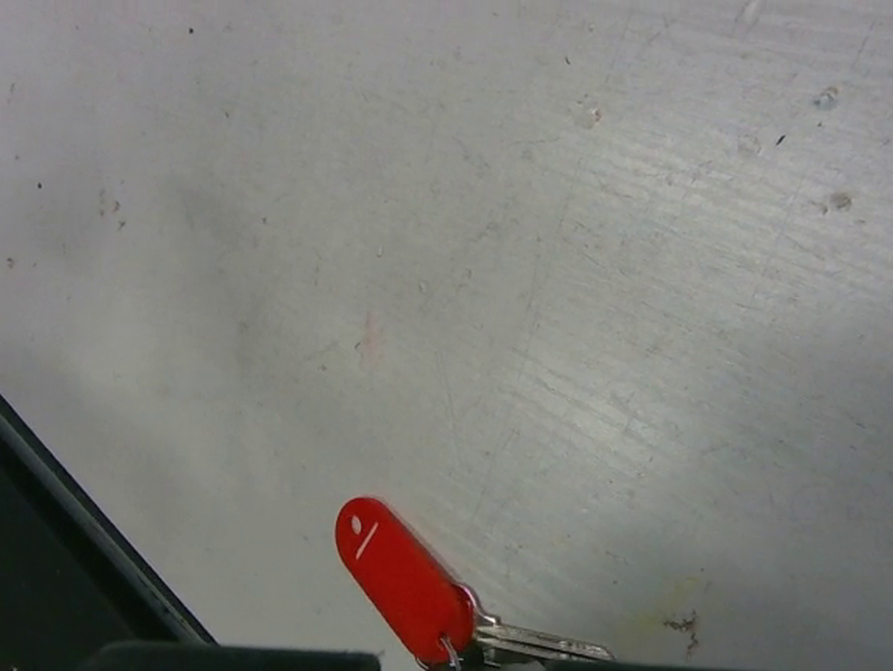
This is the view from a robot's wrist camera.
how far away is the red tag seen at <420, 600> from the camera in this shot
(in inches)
5.8 in
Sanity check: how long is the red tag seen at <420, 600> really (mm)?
47 mm
